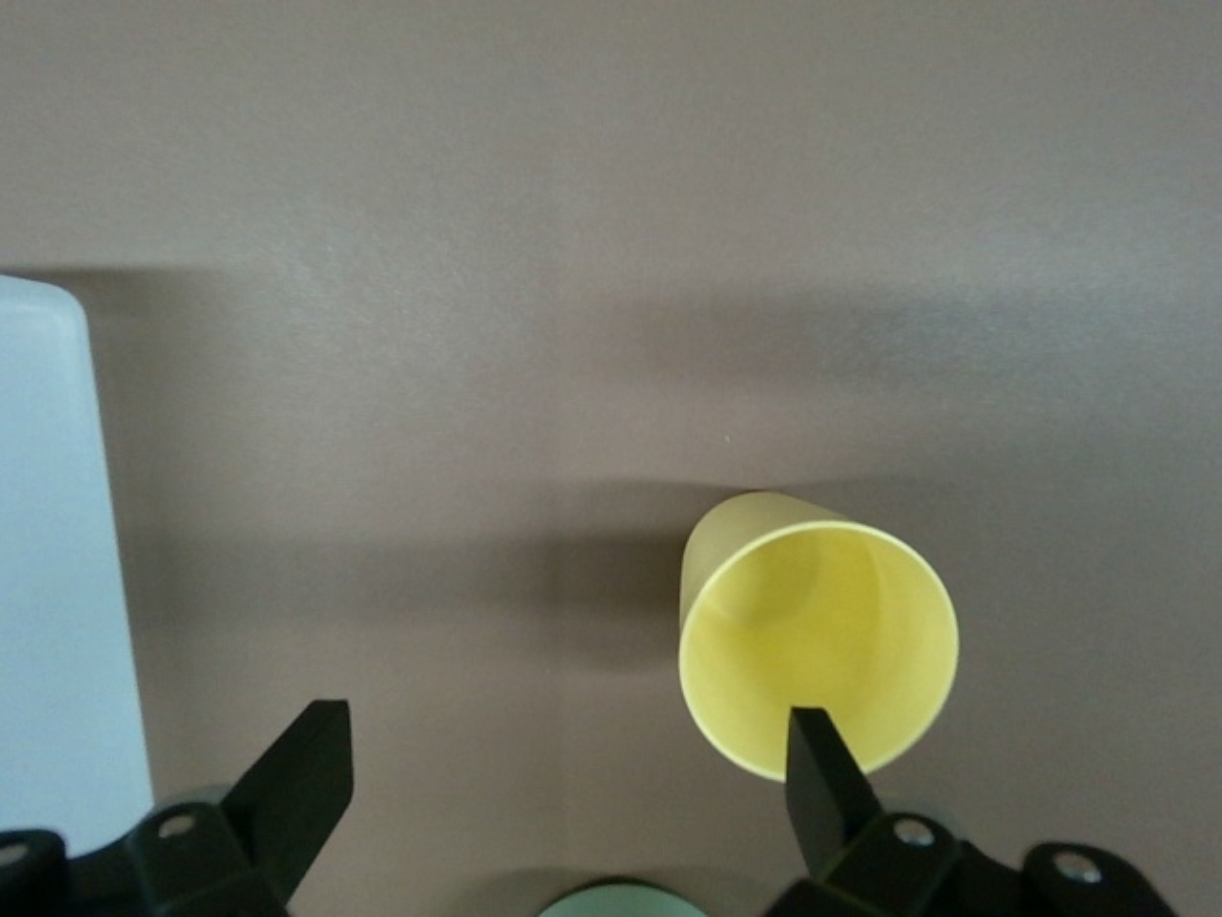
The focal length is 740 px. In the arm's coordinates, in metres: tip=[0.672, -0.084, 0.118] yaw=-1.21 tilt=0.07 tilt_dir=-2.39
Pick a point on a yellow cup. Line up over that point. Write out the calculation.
Yellow cup: at (808, 606)
Going straight down, the gripper lands at: (582, 583)
Gap right in the picture ~ 0.085 m
Gap up in the picture ~ -0.010 m
Picture right, in the arm's axes = (cos(yaw), sin(yaw)) = (cos(-1.21), sin(-1.21)) = (0.353, -0.936)
Picture up, in the arm's axes = (-sin(yaw), cos(yaw)) = (0.936, 0.353)
Move = gap right * picture right + gap up * picture up = 0.085 * (0.353, -0.936) + (-0.010) * (0.936, 0.353) = (0.021, -0.083) m
New position = tip + move = (0.672, -0.084) + (0.021, -0.083) = (0.693, -0.167) m
Length of the move = sqrt(0.021**2 + (-0.083)**2) = 0.086 m
Lined up already (within 0.02 m)? 0.086 >= 0.02, so no
